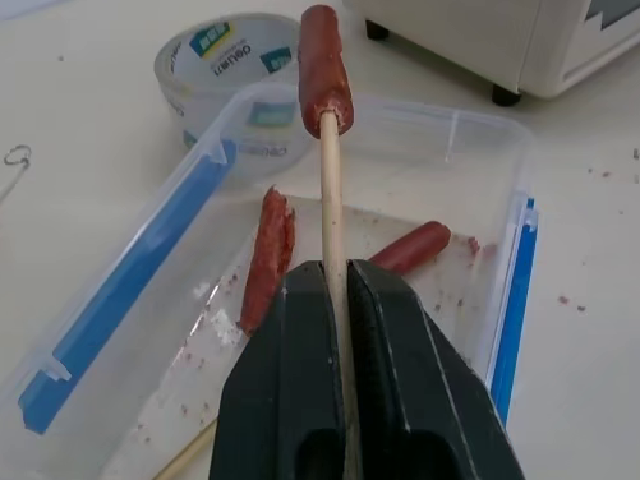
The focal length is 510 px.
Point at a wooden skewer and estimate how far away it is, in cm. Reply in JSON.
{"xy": [201, 443], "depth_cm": 19.9}
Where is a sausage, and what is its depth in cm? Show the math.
Location: (322, 75)
Edge pixels: (299, 75), (344, 66)
Size in pixels = sqrt((344 - 299)**2 + (75 - 66)**2) = 46 px
Actual size ~ 1.3 cm
Distance from the camera = focal length * actual size / size in pixels = 510 * 1.3 / 46 = 14.4 cm
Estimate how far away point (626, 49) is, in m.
0.299
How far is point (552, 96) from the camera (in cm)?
28.6
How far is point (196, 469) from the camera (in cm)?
19.4
